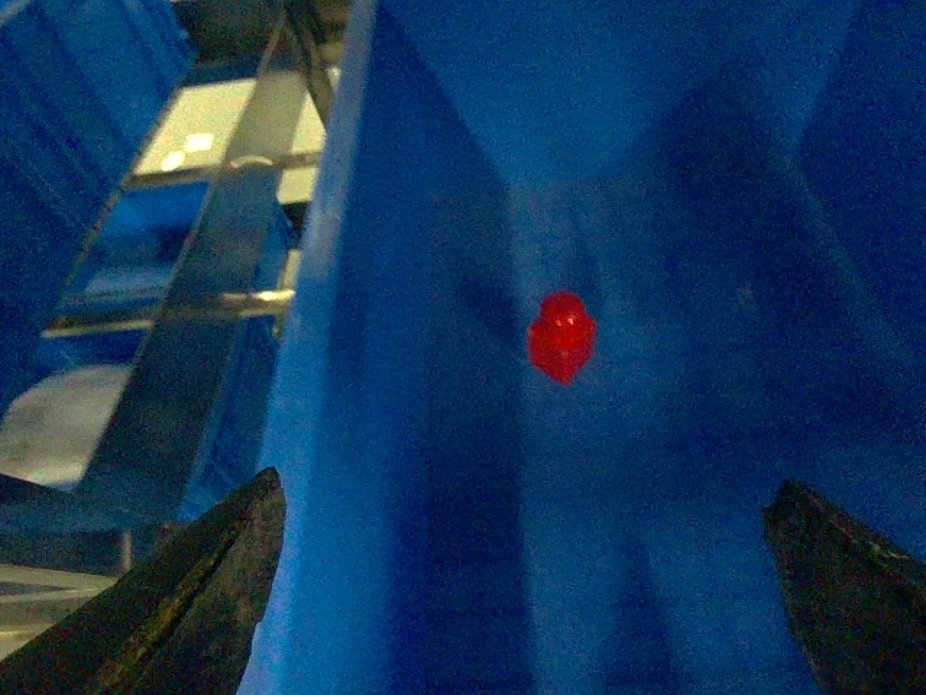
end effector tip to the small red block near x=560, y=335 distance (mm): 258
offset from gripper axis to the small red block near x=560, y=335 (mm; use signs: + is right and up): [39, -94]
